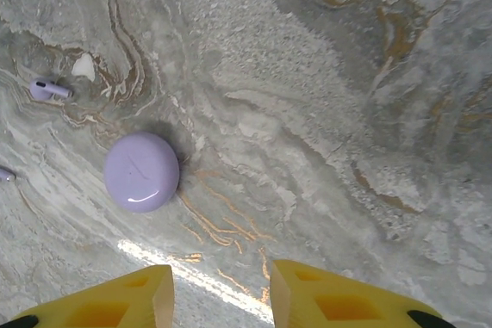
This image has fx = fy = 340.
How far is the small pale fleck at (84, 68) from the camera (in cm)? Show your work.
Actual size ≈ 1.6 cm
Edges: (82, 76), (89, 54)
Apparent size = √((89 - 82)² + (76 - 54)²) = 23 px
Depth = focal length · actual size / apparent size = 340 · 1.6 / 23 = 23.7 cm
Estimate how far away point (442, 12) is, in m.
0.162
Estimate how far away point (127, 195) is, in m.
0.199
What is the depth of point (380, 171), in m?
0.171
